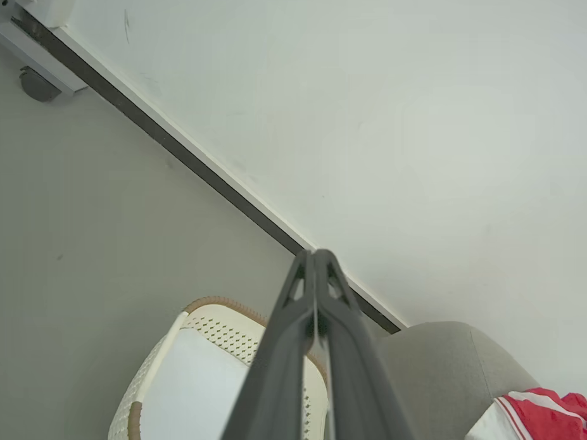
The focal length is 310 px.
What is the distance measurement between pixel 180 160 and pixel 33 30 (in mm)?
379

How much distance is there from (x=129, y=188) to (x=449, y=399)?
74.0 centimetres

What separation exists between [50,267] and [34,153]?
0.730 ft

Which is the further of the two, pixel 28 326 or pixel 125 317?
pixel 125 317

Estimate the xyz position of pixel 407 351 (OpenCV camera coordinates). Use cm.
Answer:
(25.4, 29.4, 66.1)

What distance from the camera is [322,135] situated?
69.6 centimetres

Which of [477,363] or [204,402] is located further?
[477,363]

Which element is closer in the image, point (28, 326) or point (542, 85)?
point (28, 326)

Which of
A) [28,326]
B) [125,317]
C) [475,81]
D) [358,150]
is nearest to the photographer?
[28,326]

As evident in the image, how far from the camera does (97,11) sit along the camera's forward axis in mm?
636

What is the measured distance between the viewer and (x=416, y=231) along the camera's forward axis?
786 mm

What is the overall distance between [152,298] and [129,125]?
0.43 m

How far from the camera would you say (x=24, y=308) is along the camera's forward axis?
418 millimetres

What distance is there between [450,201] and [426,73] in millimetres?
298

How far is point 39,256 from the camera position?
466 mm

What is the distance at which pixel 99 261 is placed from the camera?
0.52m

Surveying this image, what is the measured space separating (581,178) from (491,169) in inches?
7.76

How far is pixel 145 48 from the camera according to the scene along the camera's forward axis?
2.169ft

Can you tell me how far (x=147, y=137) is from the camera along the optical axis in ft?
2.50

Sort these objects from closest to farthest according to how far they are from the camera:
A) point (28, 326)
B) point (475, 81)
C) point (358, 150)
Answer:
point (28, 326), point (475, 81), point (358, 150)

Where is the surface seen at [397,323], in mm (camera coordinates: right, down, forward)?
(338, 338, 973)

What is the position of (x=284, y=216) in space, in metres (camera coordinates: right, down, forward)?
(-0.023, -0.010, 0.834)

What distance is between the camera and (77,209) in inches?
21.46
